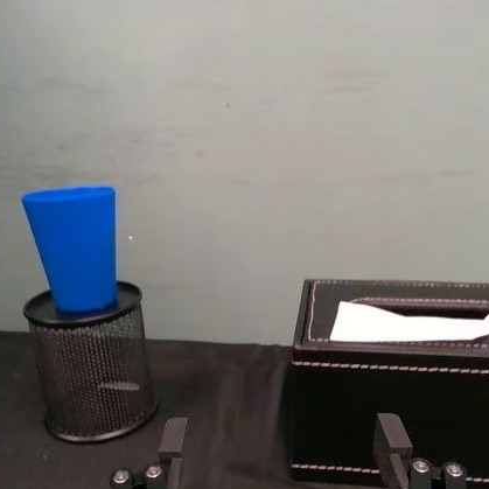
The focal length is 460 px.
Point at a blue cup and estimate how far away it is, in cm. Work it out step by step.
Position in the image: (71, 221)
Edges: (37, 250), (114, 249)
Size in pixels = √((114 − 37)² + (250 − 249)²) = 77 px
Actual size ≈ 4.9 cm
Distance = focal length × actual size / size in pixels = 460 × 4.9 / 77 = 29.3 cm
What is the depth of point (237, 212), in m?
0.746
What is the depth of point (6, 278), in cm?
85.1
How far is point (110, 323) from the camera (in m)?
0.304
